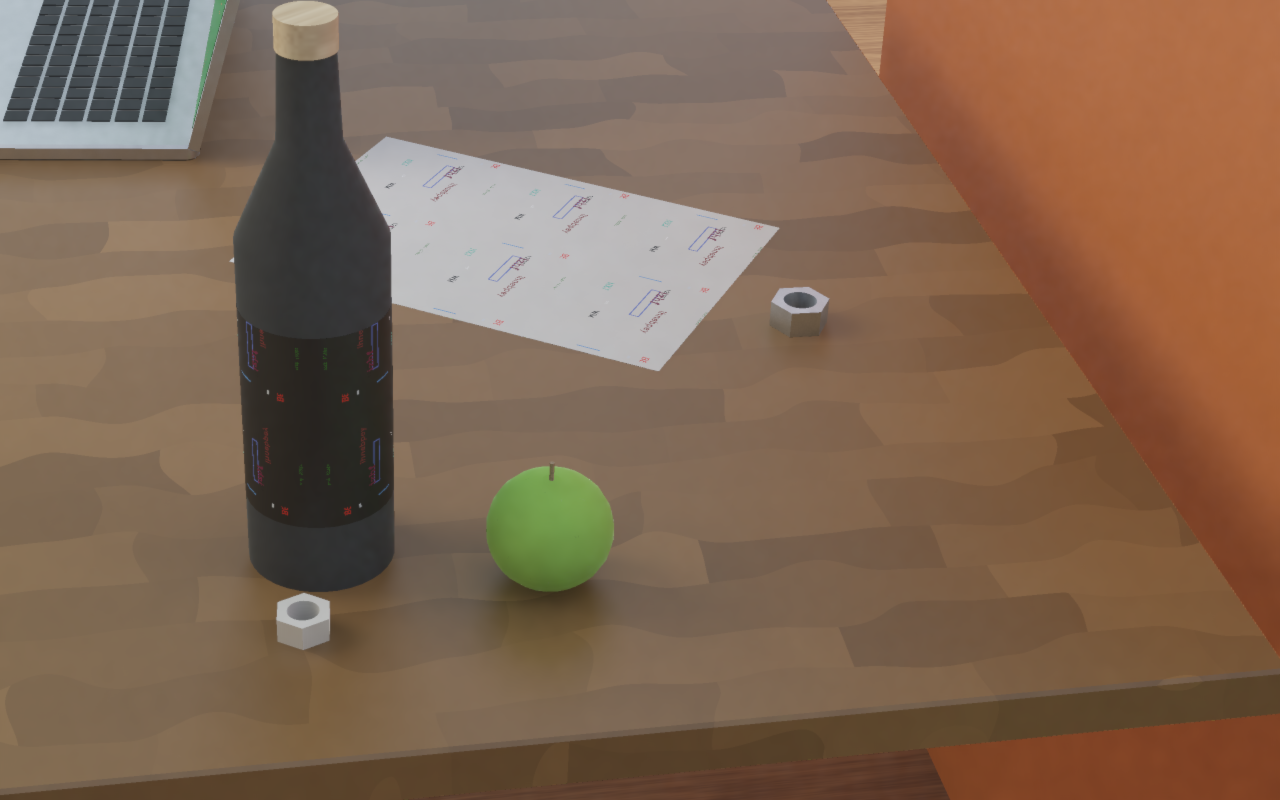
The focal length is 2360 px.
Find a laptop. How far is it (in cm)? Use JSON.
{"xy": [109, 77], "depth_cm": 171.0}
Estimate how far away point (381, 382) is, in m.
1.17
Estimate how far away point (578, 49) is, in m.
1.82
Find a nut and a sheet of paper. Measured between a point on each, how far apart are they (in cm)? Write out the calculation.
Nut: at (303, 621), depth ≈ 116.7 cm
Sheet of paper: at (552, 253), depth ≈ 153.5 cm
Offset across the image ≈ 23.2 cm
Depth offset = 153.5 − 116.7 = 36.8 cm
Straight-line distance = √(offset across the image² + depth offset²) = √(23.2² + 36.8²) = 43.5 cm
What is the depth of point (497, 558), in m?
1.20
